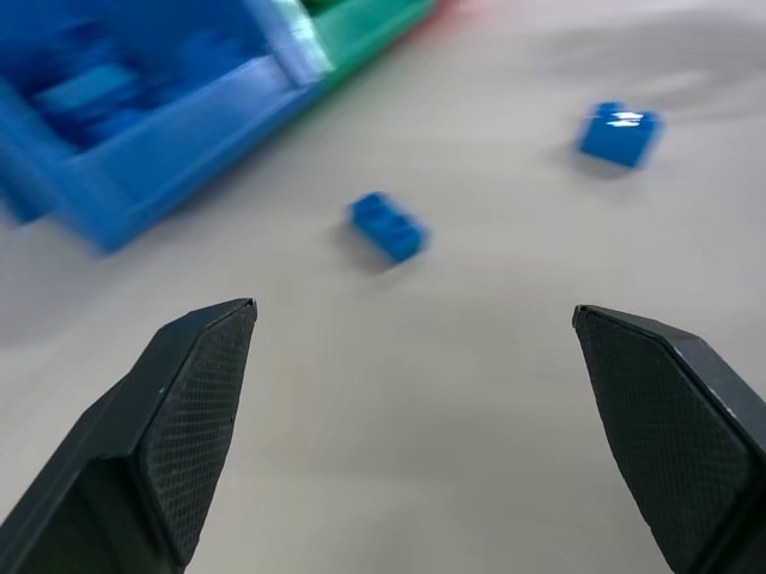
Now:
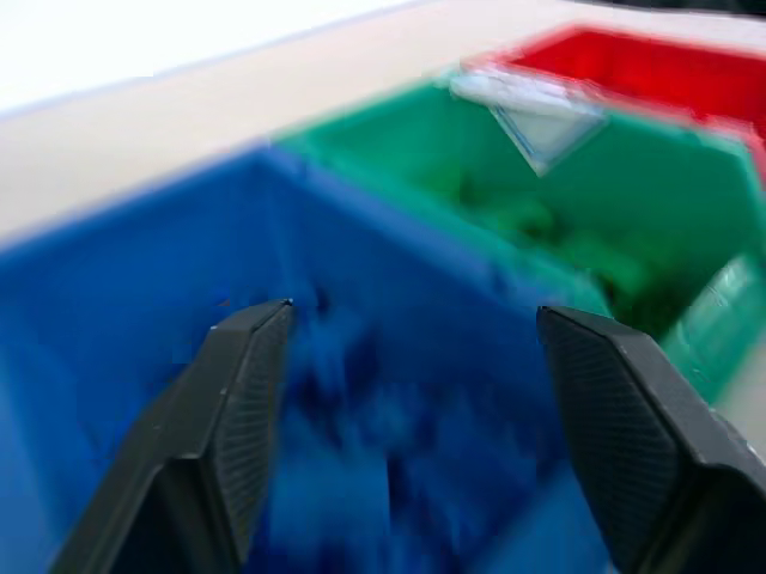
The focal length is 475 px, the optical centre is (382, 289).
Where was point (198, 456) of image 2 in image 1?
on the gripper
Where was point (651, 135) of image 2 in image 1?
out of view
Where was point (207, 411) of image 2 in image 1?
on the gripper
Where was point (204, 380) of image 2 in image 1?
on the gripper
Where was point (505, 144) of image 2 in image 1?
out of view
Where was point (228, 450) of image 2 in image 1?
on the gripper
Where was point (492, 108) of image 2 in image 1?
out of view
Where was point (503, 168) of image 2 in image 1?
out of view
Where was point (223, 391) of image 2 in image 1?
on the gripper
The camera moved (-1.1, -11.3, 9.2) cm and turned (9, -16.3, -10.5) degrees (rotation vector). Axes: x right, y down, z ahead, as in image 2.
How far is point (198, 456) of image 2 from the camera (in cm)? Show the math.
In image 1: it moves with the camera, so can't triangulate
Estimated depth: about 5.7 cm
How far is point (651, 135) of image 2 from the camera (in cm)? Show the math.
In image 1: out of view, so can't triangulate
Estimated depth: about 20.2 cm
